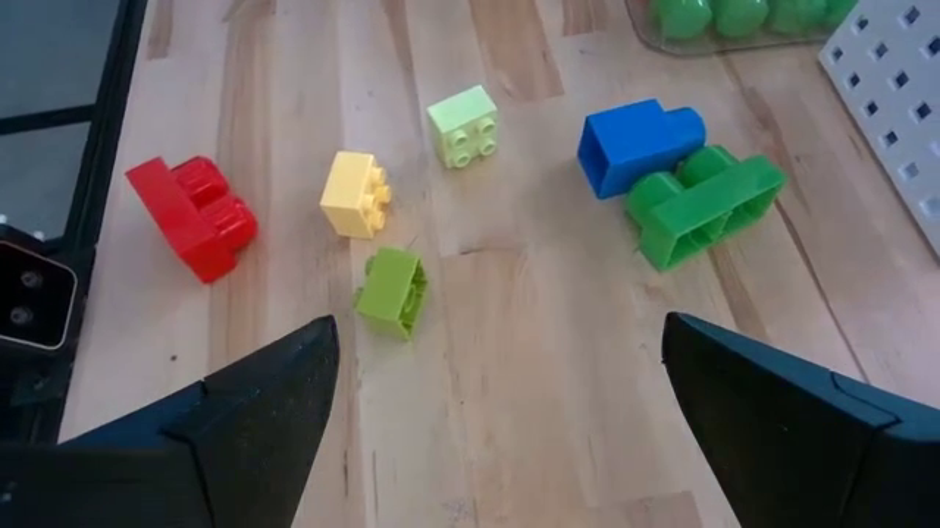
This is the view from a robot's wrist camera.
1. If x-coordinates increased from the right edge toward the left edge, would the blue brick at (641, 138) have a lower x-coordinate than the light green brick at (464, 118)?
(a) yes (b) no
(a)
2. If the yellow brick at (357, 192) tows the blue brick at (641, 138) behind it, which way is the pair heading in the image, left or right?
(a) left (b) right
(a)
